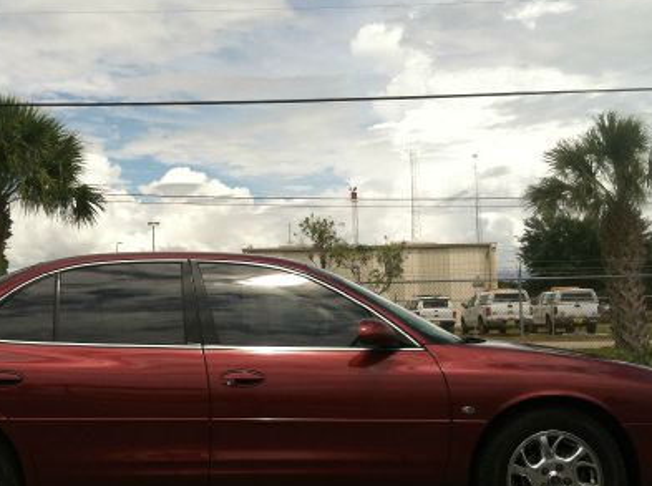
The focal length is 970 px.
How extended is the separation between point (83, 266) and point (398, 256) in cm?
2851

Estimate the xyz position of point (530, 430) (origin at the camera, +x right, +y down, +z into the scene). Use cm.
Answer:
(97, 89, 479)

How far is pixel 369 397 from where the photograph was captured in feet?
15.4

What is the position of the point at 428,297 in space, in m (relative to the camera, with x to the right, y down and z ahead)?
(3.27, 1.74, 31.64)

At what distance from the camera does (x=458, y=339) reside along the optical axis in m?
5.12

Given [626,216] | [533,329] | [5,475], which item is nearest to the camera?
[5,475]

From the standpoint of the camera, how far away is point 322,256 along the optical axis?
33.8 meters

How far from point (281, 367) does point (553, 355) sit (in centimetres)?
139

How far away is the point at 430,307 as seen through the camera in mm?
30609

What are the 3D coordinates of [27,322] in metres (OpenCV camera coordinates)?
(-1.48, 0.40, 4.76)

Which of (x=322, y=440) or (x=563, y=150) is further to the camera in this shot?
(x=563, y=150)

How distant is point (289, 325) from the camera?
4858mm

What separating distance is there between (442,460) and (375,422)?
1.23ft

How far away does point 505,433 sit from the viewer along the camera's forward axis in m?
4.78

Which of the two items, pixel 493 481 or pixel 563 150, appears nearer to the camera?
pixel 493 481

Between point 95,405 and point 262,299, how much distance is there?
38.2 inches

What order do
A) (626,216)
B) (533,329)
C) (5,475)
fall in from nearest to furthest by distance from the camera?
(5,475) < (626,216) < (533,329)

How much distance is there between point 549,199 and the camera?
21.4 meters

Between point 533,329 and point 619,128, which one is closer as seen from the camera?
point 619,128

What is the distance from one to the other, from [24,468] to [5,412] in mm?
289

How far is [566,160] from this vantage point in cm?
2113

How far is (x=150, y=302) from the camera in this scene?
488 cm

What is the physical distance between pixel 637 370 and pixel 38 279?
3071 mm
